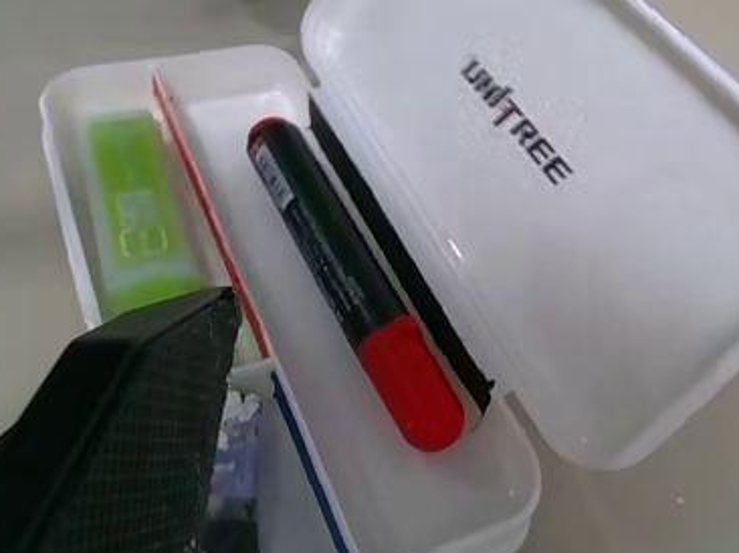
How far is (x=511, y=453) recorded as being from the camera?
7.28 inches

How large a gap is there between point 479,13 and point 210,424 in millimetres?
165

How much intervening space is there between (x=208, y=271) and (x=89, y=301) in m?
0.032

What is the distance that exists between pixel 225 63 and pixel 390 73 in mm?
62

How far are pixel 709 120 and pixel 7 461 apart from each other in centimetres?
14.8

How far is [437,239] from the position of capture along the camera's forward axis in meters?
0.231

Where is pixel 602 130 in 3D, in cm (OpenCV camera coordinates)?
(5.5, -3.5, 18.5)

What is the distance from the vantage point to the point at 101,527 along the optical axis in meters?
0.066

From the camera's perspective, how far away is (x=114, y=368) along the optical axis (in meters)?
0.074

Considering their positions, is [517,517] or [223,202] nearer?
[517,517]

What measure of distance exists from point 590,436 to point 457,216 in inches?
2.93

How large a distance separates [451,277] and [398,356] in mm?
37

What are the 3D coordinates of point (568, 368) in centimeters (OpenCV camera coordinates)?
(4.9, 2.3, 19.3)

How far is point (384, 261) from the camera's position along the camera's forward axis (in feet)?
0.759

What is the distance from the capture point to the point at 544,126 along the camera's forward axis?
20.1cm

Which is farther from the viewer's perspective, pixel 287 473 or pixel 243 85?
pixel 243 85

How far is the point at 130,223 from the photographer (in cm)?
22.2

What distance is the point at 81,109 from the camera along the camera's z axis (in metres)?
0.268

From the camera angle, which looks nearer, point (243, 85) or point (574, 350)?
point (574, 350)

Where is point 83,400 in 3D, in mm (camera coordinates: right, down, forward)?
(-24, 10, 70)

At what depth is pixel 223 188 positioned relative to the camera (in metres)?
0.263
